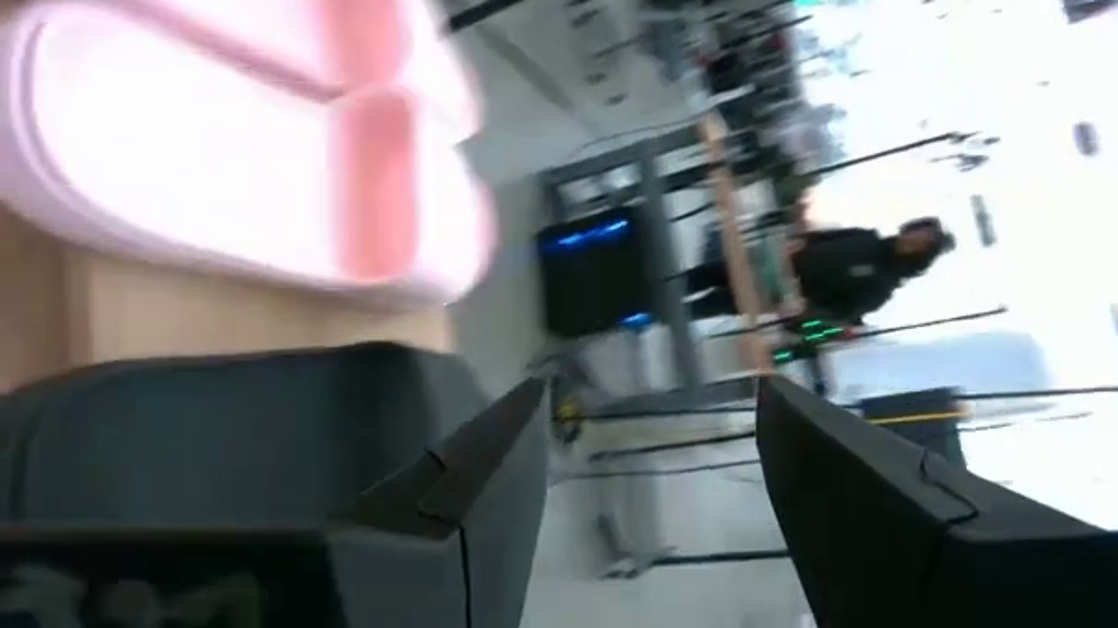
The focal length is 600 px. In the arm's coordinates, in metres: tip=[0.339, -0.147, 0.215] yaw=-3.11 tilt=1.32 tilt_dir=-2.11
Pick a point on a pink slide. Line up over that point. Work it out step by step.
Pink slide: at (243, 130)
Going straight down, the gripper lands at: (113, 499)
Error right in the picture ≈ -0.017 m, after correcting for the viewing angle (in raw pixels, the point is right of the landing spot)
Error up in the picture ≈ 0.135 m
Picture right, in the arm's axes = (cos(yaw), sin(yaw)) = (cos(-3.11), sin(-3.11)) = (-1.000, -0.032)
Picture up, in the arm's axes = (-sin(yaw), cos(yaw)) = (0.032, -1.000)
Move = error right * picture right + error up * picture up = -0.017 * (-1.000, -0.032) + 0.135 * (0.032, -1.000) = (0.021, -0.134) m
Target = tip + move = (0.339, -0.147) + (0.021, -0.134) = (0.360, -0.281) m
Length of the move = sqrt(0.021^2 + (-0.134)^2) = 0.136 m
Lined up before moving (within 0.02 m)? 0.136 >= 0.02, so no
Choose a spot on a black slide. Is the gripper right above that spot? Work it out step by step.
Black slide: at (220, 446)
Going straight down, the gripper lands at: (113, 499)
Error right in the picture ≈ 0.025 m
Error up in the picture ≈ 0.024 m
Picture right, in the arm's axes = (cos(yaw), sin(yaw)) = (cos(-3.11), sin(-3.11)) = (-1.000, -0.032)
Picture up, in the arm's axes = (-sin(yaw), cos(yaw)) = (0.032, -1.000)
Move = error right * picture right + error up * picture up = 0.025 * (-1.000, -0.032) + 0.024 * (0.032, -1.000) = (-0.024, -0.025) m
Target = tip + move = (0.339, -0.147) + (-0.024, -0.025) = (0.315, -0.172) m
Length of the move = sqrt((-0.024)^2 + (-0.025)^2) = 0.035 m
Lined up (within 0.02 m)? 0.035 >= 0.02, so no
